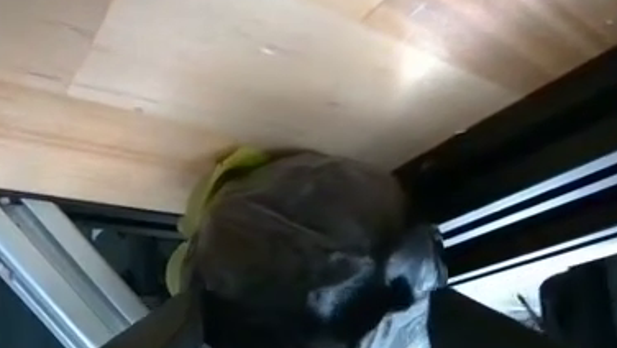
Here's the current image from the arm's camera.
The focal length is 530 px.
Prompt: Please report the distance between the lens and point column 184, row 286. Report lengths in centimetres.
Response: Roughly 10.9 centimetres.

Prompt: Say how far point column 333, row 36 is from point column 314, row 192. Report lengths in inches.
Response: About 1.2 inches, straight-line.

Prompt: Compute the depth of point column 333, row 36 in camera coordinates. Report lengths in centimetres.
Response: It's roughly 9.6 centimetres from the lens.

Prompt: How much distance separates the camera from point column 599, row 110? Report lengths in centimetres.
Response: That's 11.3 centimetres.

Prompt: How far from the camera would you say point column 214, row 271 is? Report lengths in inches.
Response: The depth is 4.1 inches.

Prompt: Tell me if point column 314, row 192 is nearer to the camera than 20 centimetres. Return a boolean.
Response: true

